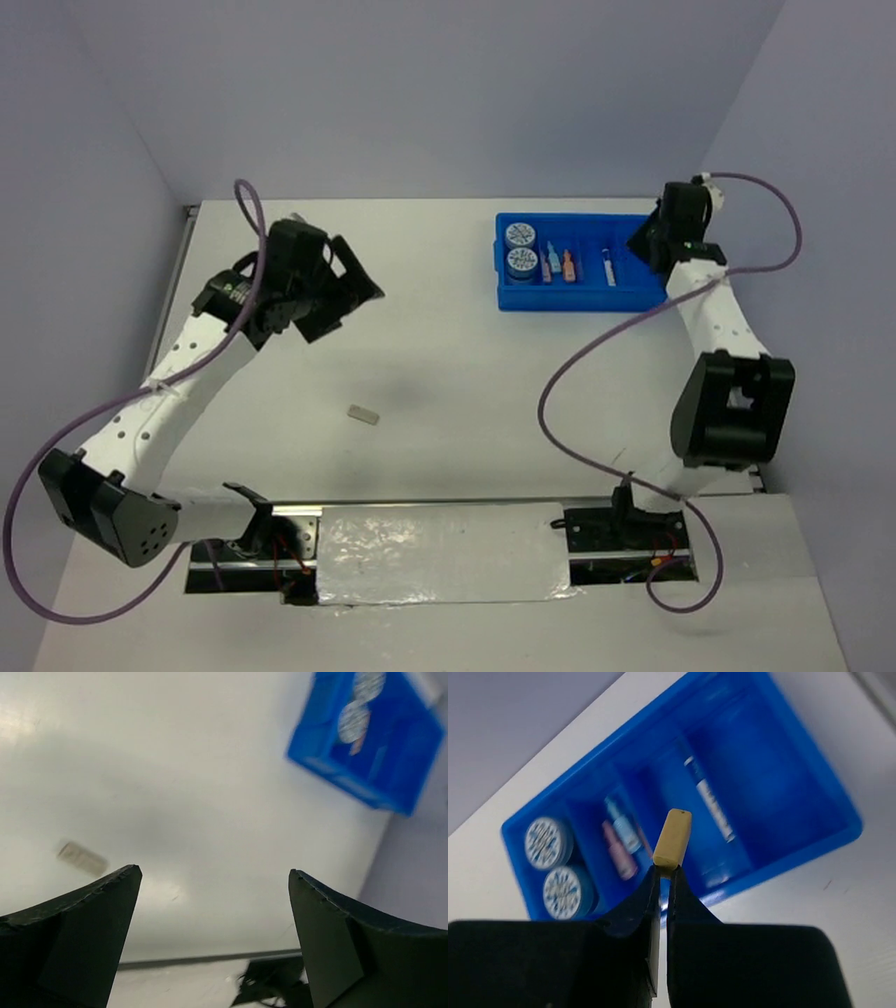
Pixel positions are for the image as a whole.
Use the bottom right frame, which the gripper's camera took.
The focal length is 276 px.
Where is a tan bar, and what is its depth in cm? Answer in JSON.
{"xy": [673, 837], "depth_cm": 14.0}
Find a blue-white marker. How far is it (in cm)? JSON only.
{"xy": [708, 799], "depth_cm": 31.1}
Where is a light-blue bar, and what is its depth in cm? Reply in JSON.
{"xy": [623, 825], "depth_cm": 35.1}
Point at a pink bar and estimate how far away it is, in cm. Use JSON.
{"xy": [619, 860], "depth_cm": 35.1}
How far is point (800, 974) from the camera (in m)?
0.030
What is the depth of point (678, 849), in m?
0.137
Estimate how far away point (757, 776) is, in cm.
30.4
